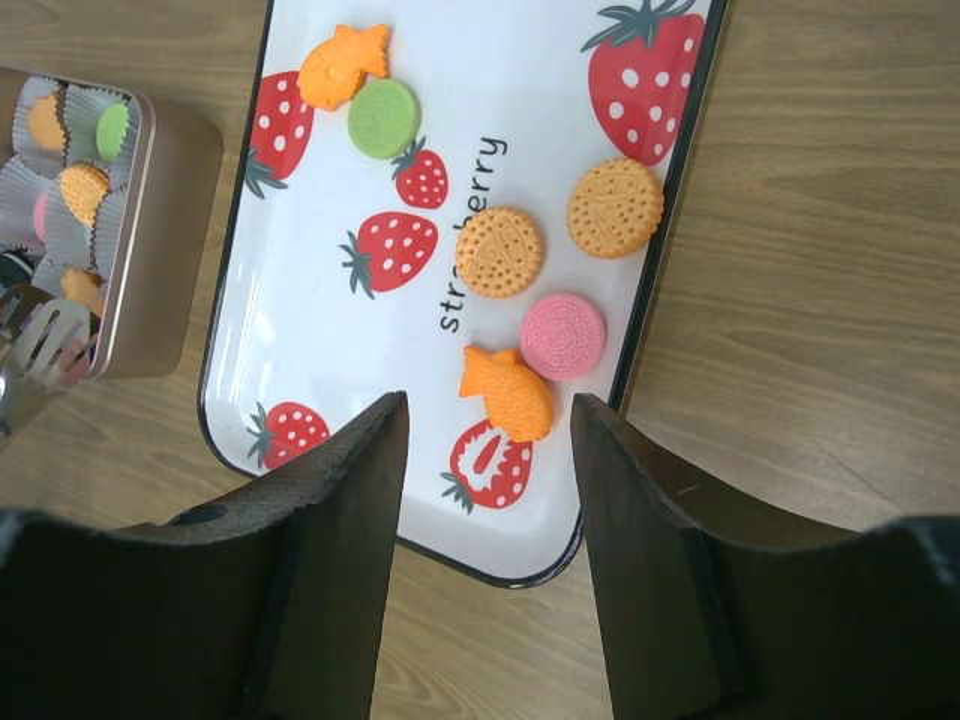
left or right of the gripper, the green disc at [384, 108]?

Left.

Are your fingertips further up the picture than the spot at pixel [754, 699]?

Yes.

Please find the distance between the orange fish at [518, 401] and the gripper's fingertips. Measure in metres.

0.145 metres.

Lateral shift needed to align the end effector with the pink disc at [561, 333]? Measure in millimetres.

39 millimetres to the right.

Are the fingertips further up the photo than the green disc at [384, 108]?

No.

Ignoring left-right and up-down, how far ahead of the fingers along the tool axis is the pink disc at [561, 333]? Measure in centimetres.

11.5 centimetres.

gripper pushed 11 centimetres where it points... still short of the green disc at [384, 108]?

Yes.

